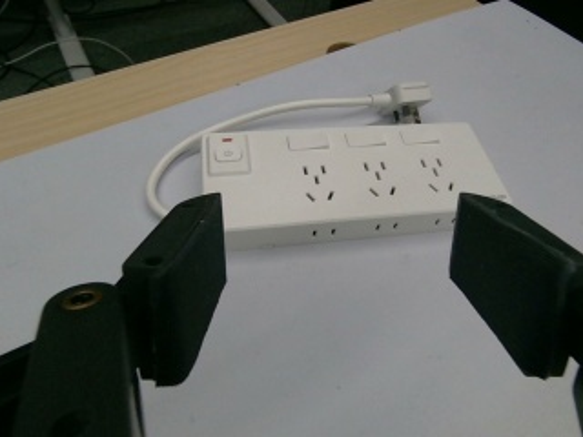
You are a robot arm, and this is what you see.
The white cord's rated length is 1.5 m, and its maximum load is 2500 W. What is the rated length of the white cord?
1.5 m

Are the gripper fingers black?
Yes, the gripper fingers are black.

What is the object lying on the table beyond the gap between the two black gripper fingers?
A white power strip

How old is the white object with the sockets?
The photo doesn't show how old it is.

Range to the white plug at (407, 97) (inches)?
12.5

